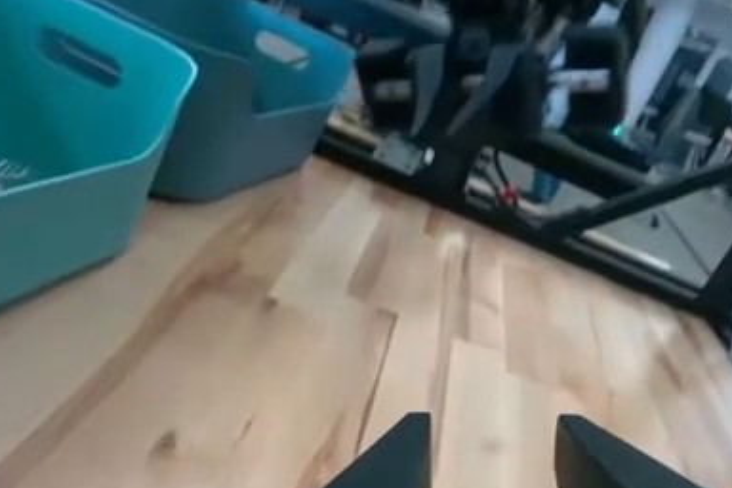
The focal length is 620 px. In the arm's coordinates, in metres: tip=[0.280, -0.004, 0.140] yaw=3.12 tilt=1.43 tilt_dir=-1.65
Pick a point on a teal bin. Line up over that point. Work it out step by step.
Teal bin: at (0, 67)
Going straight down, the gripper lands: below the image
Gap right in the image ≈ -0.280 m
Gap up in the image ≈ 0.333 m
Image right, in the arm's axes = (cos(yaw), sin(yaw)) = (cos(3.12), sin(3.12)) = (-1.000, 0.022)
Image up, in the arm's axes = (-sin(yaw), cos(yaw)) = (-0.022, -1.000)
Move = gap right × image right + gap up × image up = -0.280 × (-1.000, 0.022) + 0.333 × (-0.022, -1.000) = (0.273, -0.339) m
New position = tip + move = (0.280, -0.004) + (0.273, -0.339) = (0.553, -0.343) m
Length of the move = √(0.273² + (-0.339)²) = 0.435 m
Lined up to begin with (within 0.02 m)? 0.435 ≥ 0.02, so no
